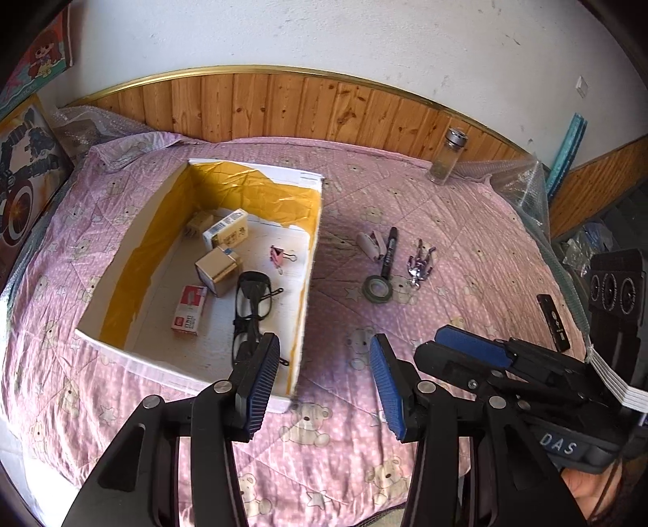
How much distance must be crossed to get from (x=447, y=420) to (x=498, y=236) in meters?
0.728

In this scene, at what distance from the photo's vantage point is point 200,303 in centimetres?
30.4

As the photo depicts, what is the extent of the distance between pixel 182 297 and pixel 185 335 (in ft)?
0.173

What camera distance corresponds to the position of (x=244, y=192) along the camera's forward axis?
38.1 cm

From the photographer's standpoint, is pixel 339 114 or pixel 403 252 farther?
pixel 339 114

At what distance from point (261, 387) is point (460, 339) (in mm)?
143

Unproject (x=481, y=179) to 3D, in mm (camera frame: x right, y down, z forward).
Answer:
(613, -369, 773)

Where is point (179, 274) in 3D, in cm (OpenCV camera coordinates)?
(-22.0, -0.1, 33.5)

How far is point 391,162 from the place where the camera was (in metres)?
0.693

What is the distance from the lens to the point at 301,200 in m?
0.383

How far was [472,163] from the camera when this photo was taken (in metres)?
0.725

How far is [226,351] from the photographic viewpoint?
28.8cm

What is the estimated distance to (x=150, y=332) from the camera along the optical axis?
0.273 meters

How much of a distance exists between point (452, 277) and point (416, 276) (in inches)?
3.79

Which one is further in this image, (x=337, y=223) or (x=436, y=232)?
(x=436, y=232)

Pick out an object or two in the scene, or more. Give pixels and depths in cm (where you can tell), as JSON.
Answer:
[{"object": "white cardboard box", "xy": [302, 291]}, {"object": "stapler", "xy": [370, 245], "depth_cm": 42.6}, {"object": "black stick", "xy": [552, 322]}, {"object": "glass jar", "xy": [447, 156]}, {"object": "purple figure keychain", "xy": [421, 263], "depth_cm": 44.2}, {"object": "black marker", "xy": [389, 250], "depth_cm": 43.6}]

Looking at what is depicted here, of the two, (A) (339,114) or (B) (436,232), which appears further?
(A) (339,114)

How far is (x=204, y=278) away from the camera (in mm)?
309
